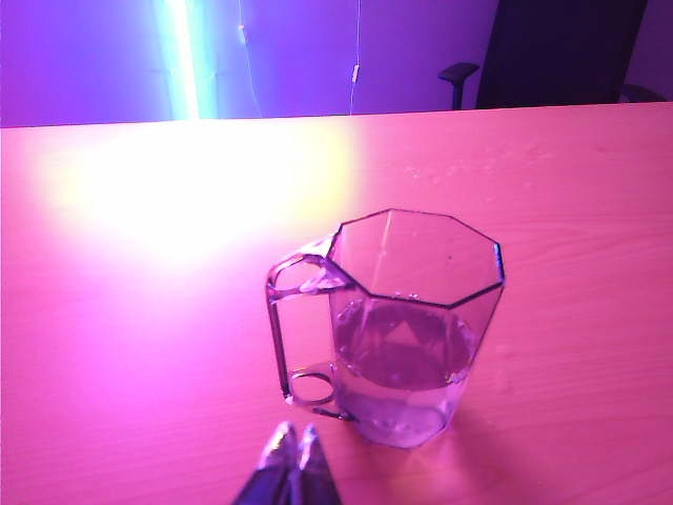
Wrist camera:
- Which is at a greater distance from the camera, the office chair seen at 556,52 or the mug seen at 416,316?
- the office chair
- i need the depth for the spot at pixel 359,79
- approx. 1.84 m
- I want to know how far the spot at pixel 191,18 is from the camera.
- approx. 1.61 m
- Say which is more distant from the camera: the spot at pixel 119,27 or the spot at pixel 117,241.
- the spot at pixel 119,27
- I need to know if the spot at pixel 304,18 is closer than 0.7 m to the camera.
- no
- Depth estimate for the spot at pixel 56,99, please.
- approx. 1.62 m
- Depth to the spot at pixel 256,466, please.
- approx. 0.24 m
